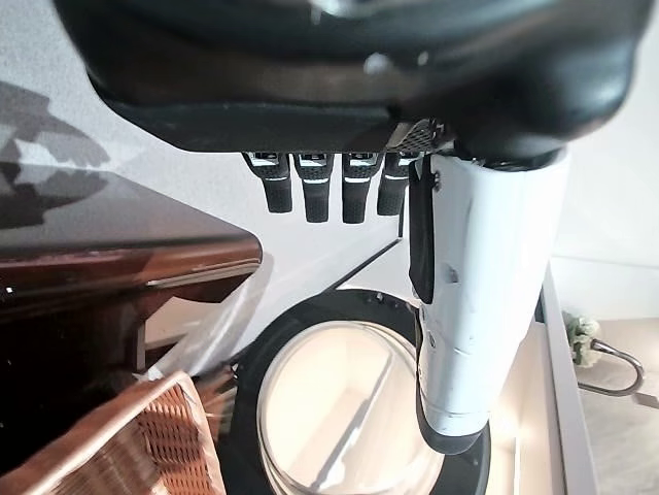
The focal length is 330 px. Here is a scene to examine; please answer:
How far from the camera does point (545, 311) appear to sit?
967 millimetres

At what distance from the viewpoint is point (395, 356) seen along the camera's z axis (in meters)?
0.501

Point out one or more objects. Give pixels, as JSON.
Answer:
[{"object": "glass door", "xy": [350, 413]}]

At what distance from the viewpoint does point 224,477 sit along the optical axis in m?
0.483

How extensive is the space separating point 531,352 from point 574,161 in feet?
2.597

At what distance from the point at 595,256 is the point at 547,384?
36.59 inches

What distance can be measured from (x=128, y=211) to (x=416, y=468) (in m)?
0.478

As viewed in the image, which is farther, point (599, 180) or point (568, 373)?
point (599, 180)

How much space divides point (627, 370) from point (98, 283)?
1.636m

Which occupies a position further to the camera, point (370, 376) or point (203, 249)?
point (370, 376)

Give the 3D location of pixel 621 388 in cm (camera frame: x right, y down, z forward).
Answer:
(100.0, 51.8, 117.9)

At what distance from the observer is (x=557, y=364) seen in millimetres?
750

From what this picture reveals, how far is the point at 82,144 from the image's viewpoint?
1.744ft

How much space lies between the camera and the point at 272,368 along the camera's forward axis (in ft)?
1.768

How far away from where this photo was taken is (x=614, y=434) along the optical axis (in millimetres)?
1075

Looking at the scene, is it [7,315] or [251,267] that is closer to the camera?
[7,315]

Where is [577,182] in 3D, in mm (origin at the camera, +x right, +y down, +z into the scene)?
(920, -235, 1291)

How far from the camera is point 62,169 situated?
1.691 ft
